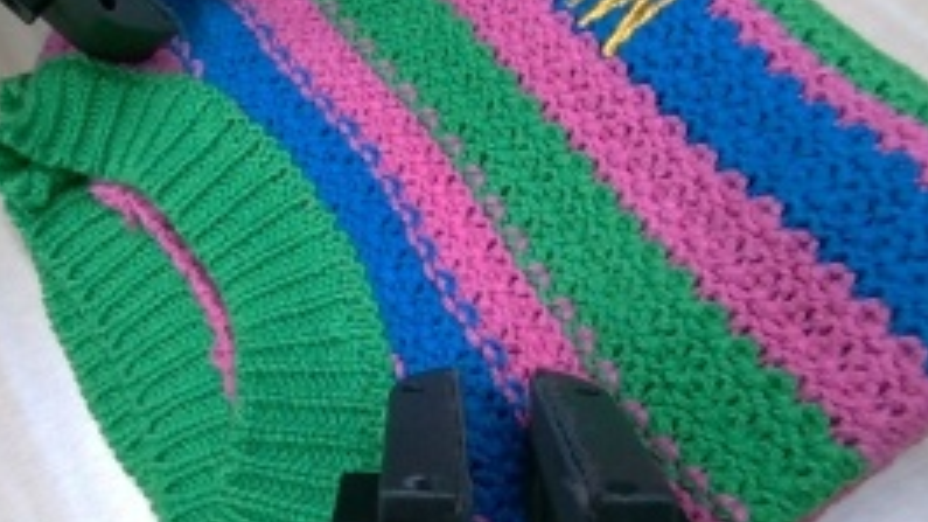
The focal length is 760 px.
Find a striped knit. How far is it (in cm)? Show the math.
Location: (502, 166)
Opposite edges: (122, 457), (838, 23)
Span in the image = √((838 − 122)² + (457 − 23)²) = 837 px
Real span ≈ 11.5 cm
Depth = focal length × real span / span in the image = 760 × 11.5 / 837 = 10.4 cm
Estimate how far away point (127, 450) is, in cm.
11.8
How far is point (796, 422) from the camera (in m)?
0.085
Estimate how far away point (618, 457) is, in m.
0.074
